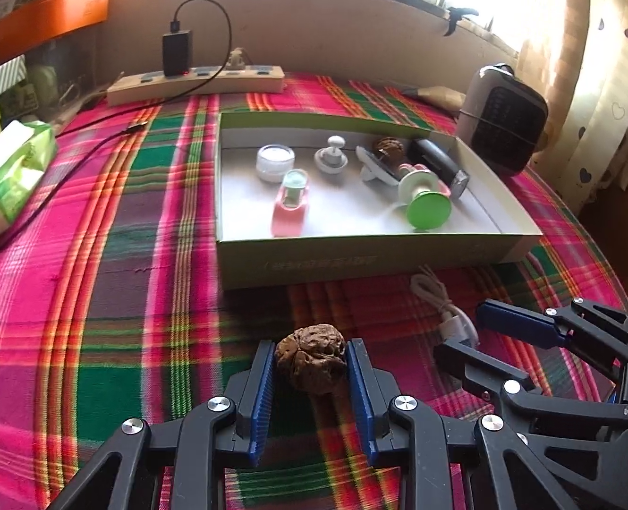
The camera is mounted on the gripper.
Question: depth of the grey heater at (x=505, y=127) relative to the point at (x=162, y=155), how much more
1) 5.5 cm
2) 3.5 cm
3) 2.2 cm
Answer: 1

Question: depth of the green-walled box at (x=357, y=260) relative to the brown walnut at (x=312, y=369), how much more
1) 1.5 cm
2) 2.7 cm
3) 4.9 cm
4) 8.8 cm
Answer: 3

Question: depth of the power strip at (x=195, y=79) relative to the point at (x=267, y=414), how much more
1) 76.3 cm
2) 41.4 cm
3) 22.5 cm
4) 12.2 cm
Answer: 3

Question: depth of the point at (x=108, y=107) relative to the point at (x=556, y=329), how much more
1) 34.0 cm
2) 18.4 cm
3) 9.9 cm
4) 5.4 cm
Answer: 2

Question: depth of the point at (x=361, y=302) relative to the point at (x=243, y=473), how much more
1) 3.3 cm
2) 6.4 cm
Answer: 2

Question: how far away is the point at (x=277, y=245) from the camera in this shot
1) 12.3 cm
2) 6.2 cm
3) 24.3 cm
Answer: 1

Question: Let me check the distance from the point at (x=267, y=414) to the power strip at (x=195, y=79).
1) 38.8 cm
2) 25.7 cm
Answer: 1

